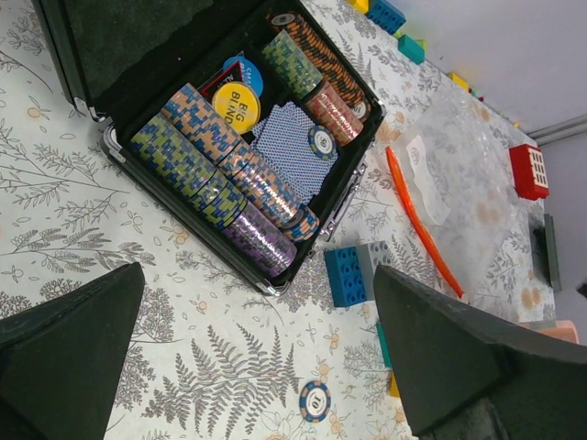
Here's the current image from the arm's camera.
depth at the spot at pixel (78, 199) (cm): 30.2
depth at the spot at pixel (514, 185) (cm): 79.1
depth at the spot at pixel (131, 54) (cm): 30.1
depth at the spot at pixel (450, 293) (cm): 58.3
depth at the spot at pixel (114, 324) (cm): 11.5
depth at the spot at pixel (279, 176) (cm): 37.6
the spot at pixel (182, 247) z distance from camera (cm): 34.9
the spot at pixel (78, 199) distance from the spot at pixel (131, 54) (cm): 12.2
